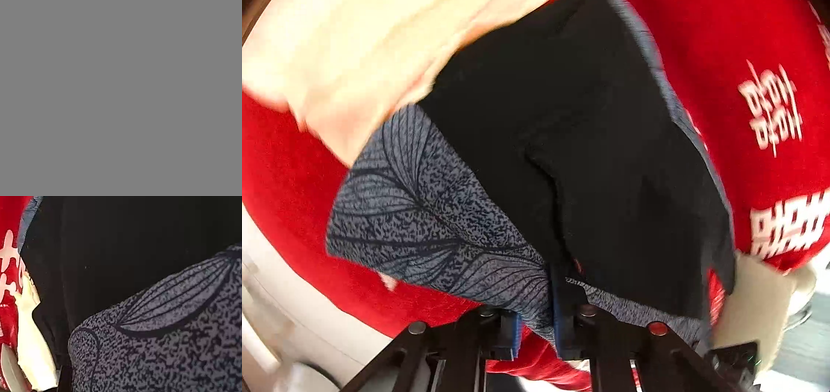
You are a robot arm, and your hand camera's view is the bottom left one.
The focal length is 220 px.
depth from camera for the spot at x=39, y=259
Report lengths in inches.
15.6
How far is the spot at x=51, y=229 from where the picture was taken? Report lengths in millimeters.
341
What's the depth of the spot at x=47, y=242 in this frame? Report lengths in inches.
14.2
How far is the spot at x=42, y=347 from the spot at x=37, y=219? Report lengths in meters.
0.358
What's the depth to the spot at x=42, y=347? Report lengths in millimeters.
557
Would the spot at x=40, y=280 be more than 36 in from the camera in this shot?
no
